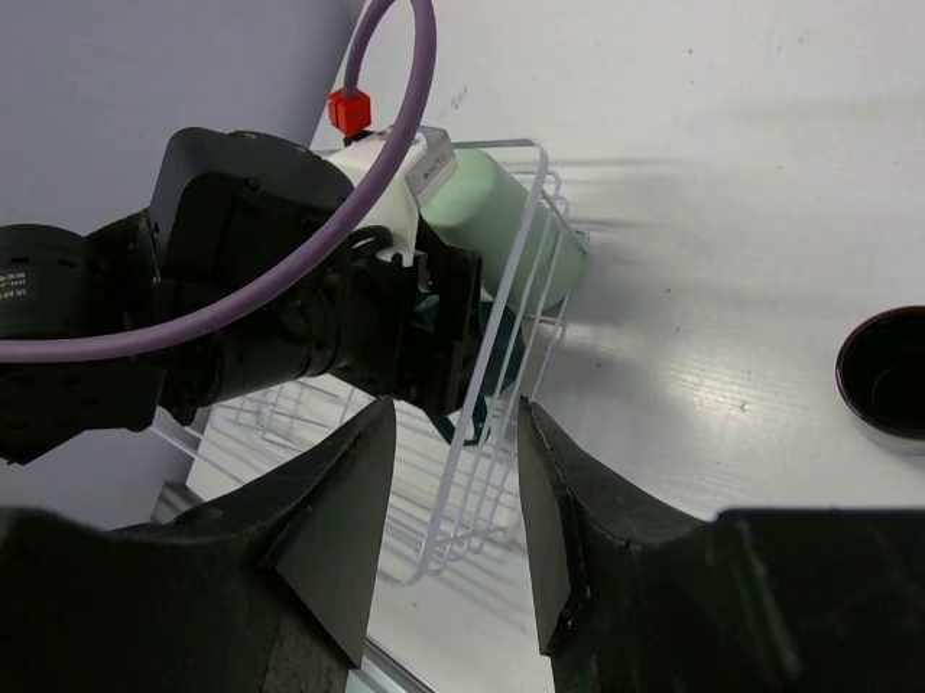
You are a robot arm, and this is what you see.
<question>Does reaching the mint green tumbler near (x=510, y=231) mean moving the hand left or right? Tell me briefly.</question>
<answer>Looks like right.</answer>
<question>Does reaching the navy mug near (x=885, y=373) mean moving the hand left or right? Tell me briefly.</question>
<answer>Looks like right.</answer>
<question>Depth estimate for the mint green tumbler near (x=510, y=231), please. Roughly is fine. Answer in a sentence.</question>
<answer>The mint green tumbler near (x=510, y=231) sits about 38 cm away.</answer>
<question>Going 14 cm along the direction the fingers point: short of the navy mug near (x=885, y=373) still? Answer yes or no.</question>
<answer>no</answer>
